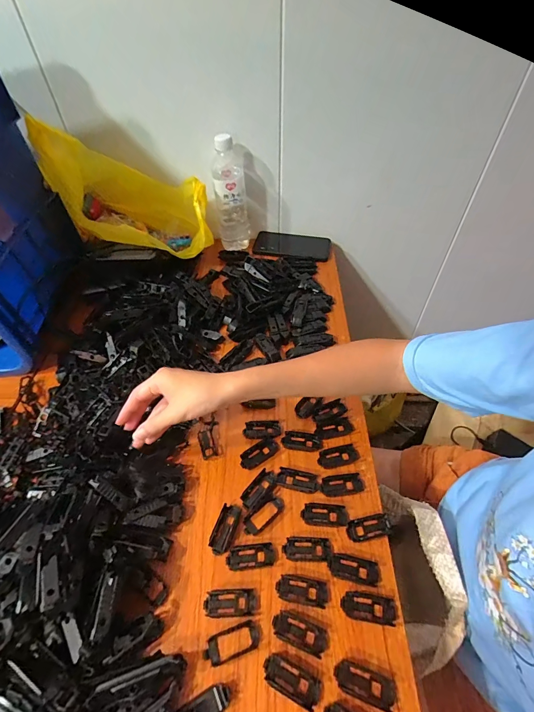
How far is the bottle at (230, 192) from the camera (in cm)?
65.9
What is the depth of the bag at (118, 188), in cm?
58.3
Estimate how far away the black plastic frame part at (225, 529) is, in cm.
36.4
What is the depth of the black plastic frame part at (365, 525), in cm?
35.9
